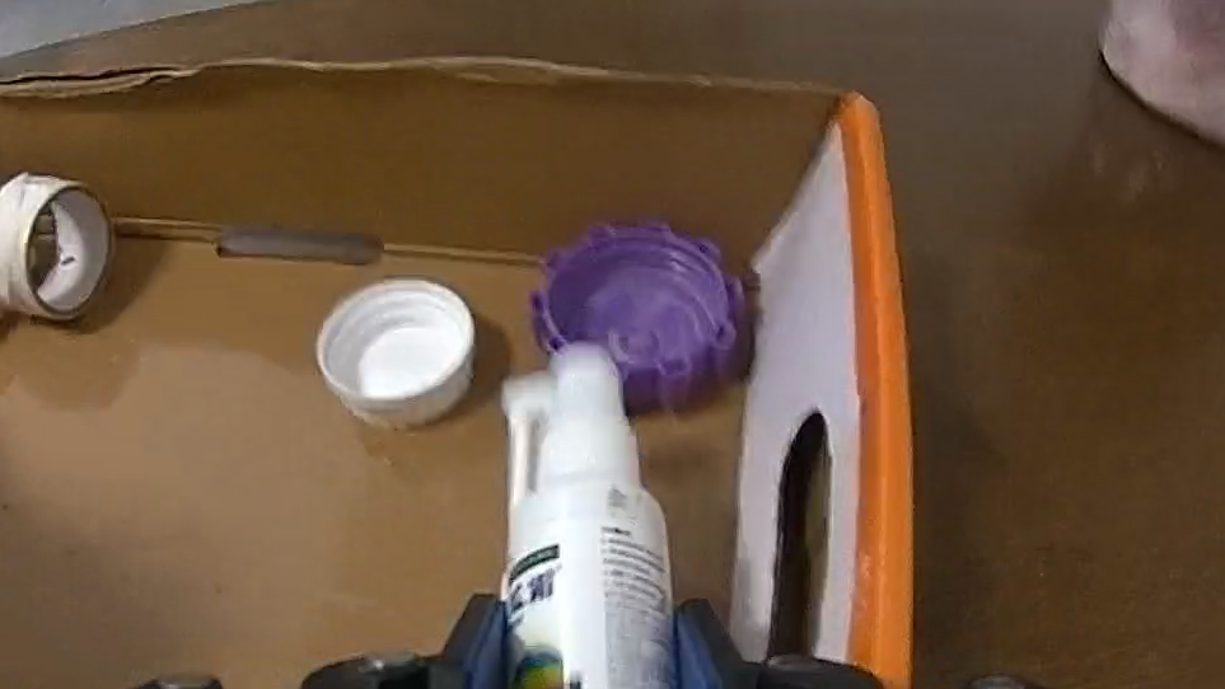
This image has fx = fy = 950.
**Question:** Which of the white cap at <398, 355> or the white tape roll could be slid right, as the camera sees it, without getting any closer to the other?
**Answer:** the white cap

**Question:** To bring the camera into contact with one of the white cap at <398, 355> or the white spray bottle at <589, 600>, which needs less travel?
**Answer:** the white spray bottle

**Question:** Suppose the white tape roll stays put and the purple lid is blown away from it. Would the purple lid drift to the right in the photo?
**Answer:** yes

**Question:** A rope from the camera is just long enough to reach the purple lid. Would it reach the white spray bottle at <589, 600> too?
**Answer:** yes

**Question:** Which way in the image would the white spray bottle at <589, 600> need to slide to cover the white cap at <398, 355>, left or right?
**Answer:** left

